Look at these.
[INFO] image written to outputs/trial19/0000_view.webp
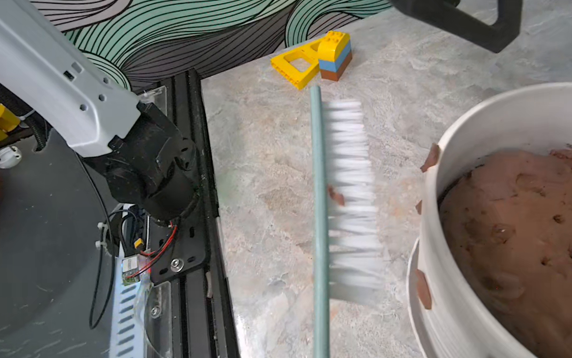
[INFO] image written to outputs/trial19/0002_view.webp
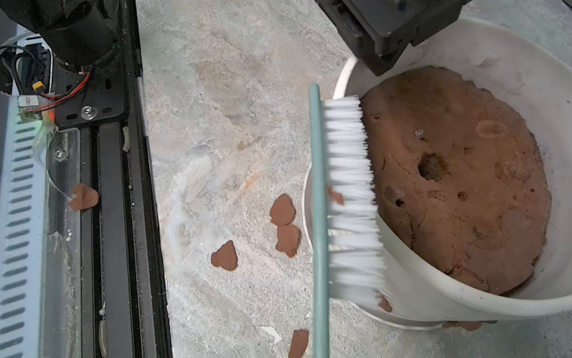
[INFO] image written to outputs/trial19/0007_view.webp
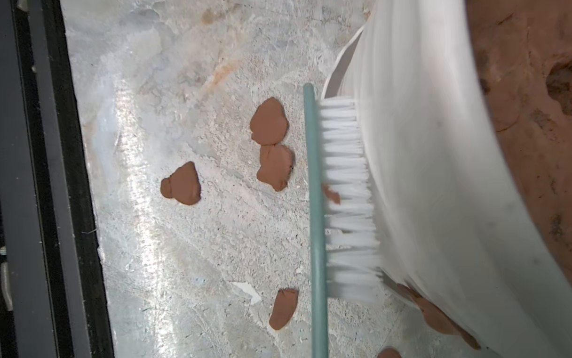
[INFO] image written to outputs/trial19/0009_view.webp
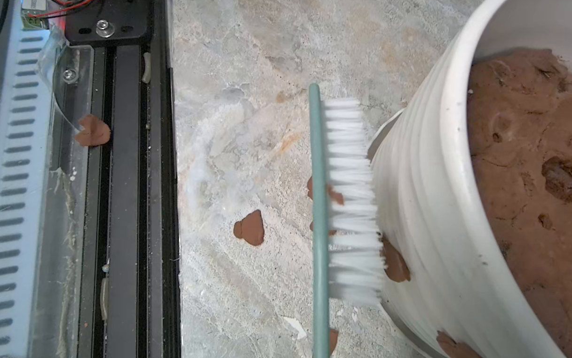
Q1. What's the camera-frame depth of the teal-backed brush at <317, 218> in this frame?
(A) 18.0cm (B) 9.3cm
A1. (B)

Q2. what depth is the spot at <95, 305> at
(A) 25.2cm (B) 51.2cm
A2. (A)

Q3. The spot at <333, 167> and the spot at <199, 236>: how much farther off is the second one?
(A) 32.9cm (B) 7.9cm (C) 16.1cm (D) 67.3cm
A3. (C)

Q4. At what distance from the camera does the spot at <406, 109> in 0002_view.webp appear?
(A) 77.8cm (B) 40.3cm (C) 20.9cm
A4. (C)

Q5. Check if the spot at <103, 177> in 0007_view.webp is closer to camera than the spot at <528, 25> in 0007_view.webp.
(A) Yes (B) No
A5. (B)

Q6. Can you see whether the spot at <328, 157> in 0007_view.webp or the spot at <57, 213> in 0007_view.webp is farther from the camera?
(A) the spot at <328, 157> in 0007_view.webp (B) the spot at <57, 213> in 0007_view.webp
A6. (B)

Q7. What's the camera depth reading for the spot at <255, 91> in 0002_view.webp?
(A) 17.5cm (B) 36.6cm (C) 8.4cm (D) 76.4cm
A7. (B)

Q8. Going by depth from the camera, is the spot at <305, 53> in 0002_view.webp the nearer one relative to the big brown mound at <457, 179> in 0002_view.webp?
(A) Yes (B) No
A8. (B)

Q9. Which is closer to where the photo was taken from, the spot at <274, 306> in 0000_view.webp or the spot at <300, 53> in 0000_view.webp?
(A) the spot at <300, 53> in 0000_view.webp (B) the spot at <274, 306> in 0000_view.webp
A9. (B)

